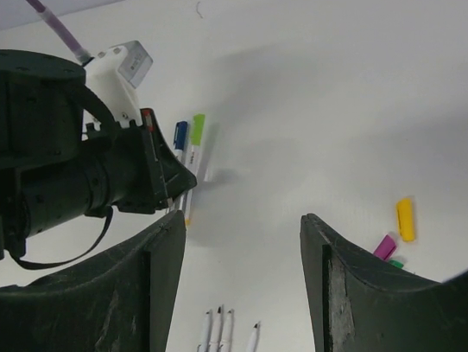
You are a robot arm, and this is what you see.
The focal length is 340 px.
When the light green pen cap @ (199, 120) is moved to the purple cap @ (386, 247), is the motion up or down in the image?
down

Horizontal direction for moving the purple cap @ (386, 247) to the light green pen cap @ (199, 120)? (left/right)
left

